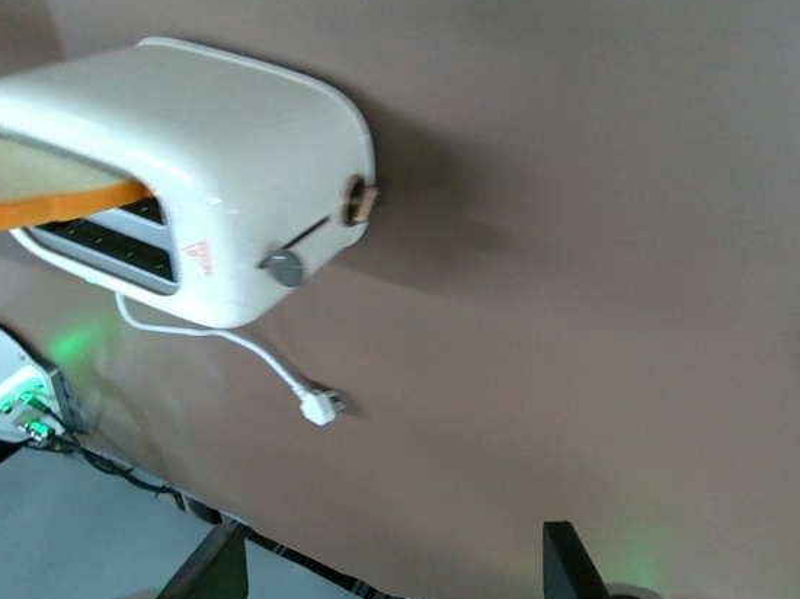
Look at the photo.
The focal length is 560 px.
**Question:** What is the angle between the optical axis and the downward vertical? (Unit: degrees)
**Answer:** about 42 degrees

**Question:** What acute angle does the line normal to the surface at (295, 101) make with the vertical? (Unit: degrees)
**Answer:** about 88 degrees

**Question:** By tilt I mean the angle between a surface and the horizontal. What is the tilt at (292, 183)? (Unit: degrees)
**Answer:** about 89 degrees

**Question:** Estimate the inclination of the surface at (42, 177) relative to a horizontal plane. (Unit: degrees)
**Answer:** about 90 degrees

